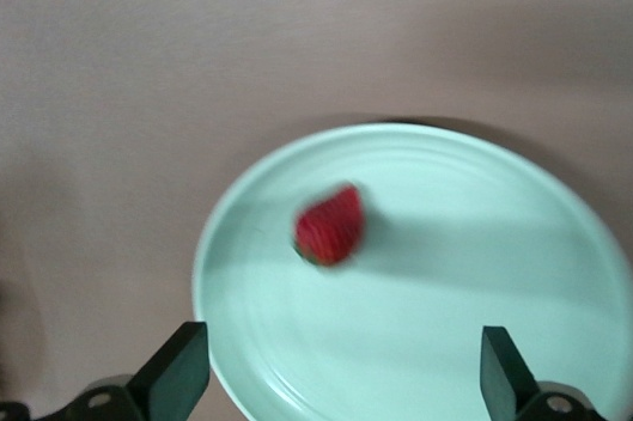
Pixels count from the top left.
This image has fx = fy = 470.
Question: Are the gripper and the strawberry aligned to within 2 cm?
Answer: no

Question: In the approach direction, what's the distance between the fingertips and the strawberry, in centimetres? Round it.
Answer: The along-axis distance from the fingertips to the strawberry works out to 4 cm.

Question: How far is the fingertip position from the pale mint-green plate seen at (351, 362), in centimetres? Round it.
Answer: Measured from the fingertips, the pale mint-green plate is 9 cm away.

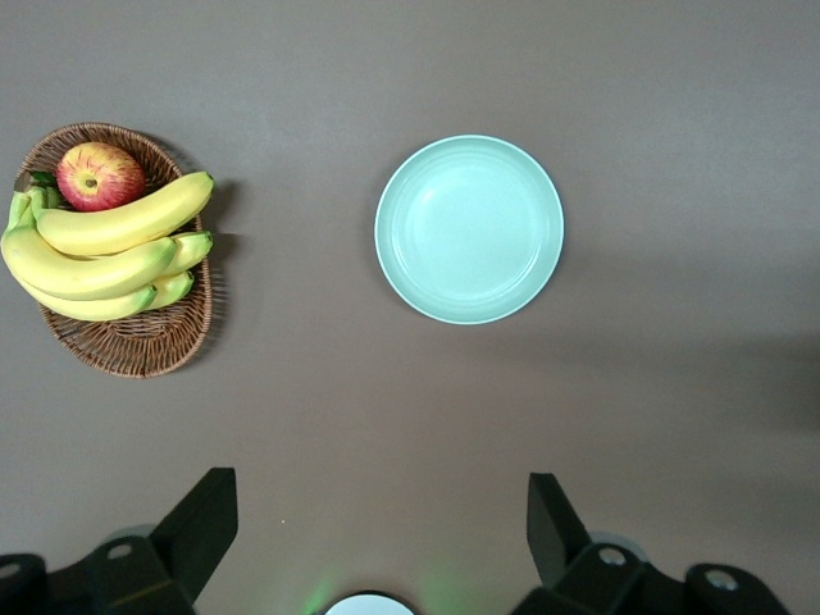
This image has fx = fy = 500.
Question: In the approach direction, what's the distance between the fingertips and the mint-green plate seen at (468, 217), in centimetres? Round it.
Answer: The along-axis distance from the fingertips to the mint-green plate seen at (468, 217) works out to 39 cm.

